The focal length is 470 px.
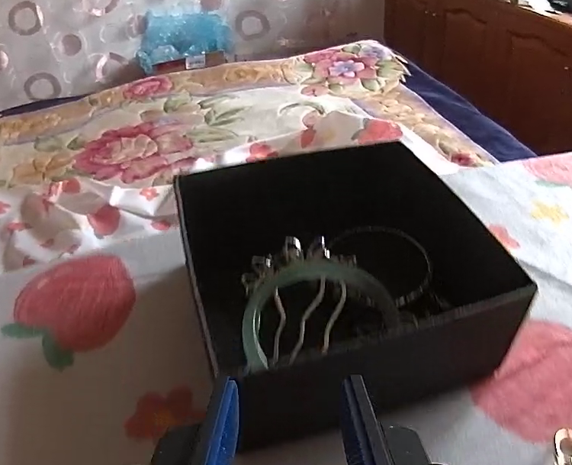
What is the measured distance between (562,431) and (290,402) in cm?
12.3

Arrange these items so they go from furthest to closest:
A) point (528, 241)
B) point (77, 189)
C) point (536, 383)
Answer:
point (77, 189), point (528, 241), point (536, 383)

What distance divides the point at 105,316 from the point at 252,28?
6.359ft

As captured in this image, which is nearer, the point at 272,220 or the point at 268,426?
the point at 268,426

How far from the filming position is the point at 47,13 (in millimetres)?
1570

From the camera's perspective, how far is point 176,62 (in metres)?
1.687

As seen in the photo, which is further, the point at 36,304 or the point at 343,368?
the point at 36,304

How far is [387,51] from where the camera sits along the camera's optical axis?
1.318 metres

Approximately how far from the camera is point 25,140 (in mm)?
1057

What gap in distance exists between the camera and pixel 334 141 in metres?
0.812

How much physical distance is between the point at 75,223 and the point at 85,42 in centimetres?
135.8

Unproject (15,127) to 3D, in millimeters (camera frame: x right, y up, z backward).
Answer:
(-725, 295, -1096)

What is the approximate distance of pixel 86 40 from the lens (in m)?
1.710

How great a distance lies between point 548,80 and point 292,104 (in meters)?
0.886

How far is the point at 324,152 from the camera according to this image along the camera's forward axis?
247 mm

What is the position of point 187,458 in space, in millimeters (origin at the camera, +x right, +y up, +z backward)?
(-20, -45, -85)

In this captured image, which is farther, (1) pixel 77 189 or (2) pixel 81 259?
(1) pixel 77 189

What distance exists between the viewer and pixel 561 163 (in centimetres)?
35.8

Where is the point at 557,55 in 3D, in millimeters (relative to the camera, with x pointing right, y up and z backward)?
(862, 588, -1252)

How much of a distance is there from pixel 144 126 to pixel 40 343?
94.3 cm

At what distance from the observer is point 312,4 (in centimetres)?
193.1

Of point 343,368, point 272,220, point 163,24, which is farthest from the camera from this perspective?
point 163,24

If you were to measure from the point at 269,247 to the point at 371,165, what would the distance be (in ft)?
0.237
